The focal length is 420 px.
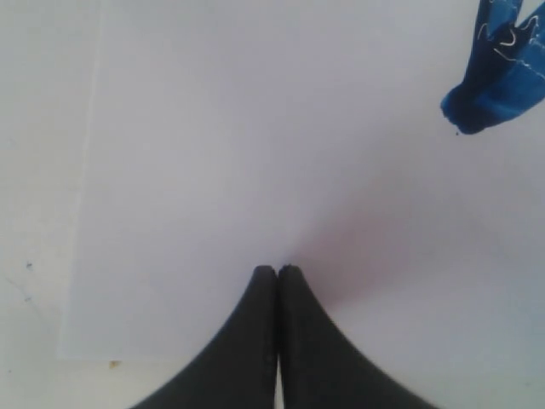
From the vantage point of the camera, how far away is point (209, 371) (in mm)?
69

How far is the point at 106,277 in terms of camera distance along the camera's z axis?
0.124 metres

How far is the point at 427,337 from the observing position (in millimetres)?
137

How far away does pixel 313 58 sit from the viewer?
13.7 cm

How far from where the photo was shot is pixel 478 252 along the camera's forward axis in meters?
0.142

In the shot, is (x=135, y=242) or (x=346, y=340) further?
(x=135, y=242)

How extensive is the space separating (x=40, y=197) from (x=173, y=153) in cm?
4.0

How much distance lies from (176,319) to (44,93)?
7.7 centimetres

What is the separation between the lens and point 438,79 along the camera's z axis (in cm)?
14.3

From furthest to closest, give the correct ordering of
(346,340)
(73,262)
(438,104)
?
(438,104) → (73,262) → (346,340)

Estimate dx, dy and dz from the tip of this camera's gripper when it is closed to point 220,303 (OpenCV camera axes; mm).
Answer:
(-17, 4, 9)

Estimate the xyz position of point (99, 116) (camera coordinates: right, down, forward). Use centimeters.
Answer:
(-5.1, -2.1, 12.6)

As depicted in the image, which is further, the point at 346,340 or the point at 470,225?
the point at 470,225

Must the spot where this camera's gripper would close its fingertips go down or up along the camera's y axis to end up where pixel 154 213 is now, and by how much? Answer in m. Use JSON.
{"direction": "up", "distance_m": 0.023}

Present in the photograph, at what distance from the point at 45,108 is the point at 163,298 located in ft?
0.216

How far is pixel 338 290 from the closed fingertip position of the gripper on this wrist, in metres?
0.024

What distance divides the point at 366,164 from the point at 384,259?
3.2 centimetres

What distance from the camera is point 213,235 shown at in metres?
0.129

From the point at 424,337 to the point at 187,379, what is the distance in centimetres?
9.7

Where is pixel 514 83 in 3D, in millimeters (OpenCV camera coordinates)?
(84, -35, 147)

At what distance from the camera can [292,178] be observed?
0.134 metres

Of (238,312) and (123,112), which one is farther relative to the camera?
(123,112)

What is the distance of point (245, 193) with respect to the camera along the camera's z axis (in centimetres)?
13.1

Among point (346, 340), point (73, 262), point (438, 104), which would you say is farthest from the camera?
point (438, 104)

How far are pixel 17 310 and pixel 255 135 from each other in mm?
85

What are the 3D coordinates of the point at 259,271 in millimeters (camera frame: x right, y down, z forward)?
(-3, 23, 112)

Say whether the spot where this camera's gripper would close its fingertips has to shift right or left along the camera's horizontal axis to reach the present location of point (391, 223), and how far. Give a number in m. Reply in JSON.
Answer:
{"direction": "right", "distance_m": 0.038}
